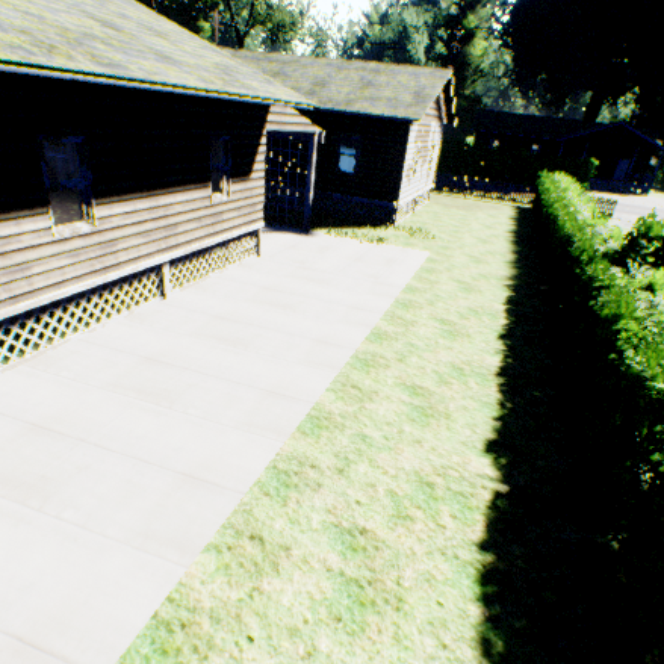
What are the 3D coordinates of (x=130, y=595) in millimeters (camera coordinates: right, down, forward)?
(-1996, 2618, 4537)

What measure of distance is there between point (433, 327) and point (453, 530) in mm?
6899

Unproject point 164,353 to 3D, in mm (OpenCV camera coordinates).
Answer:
(-3236, 452, 9364)

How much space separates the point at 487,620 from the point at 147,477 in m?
4.40

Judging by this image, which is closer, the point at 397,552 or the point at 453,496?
the point at 397,552

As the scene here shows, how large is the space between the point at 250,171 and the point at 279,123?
7.33ft

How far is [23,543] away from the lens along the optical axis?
4981 mm

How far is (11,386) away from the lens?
7.77 m

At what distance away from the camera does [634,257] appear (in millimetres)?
11228

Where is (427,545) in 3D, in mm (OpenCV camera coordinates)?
(1141, 2562, 5523)

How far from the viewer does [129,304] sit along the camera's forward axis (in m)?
11.4

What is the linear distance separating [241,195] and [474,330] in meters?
7.58

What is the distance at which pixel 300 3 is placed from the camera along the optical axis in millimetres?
66844

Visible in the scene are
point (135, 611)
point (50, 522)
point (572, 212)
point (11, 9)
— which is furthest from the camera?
point (572, 212)

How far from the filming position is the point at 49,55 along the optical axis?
6.92 m

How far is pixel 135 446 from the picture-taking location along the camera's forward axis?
667cm

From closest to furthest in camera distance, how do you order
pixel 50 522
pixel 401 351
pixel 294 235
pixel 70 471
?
pixel 50 522
pixel 70 471
pixel 401 351
pixel 294 235

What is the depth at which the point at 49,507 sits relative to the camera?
18.0 feet

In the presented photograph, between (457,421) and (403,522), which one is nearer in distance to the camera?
(403,522)

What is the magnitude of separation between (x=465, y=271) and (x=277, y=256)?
21.6ft

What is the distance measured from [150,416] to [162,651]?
3.88 meters

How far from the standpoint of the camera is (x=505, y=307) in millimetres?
14164

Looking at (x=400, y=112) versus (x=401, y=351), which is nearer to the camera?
(x=401, y=351)
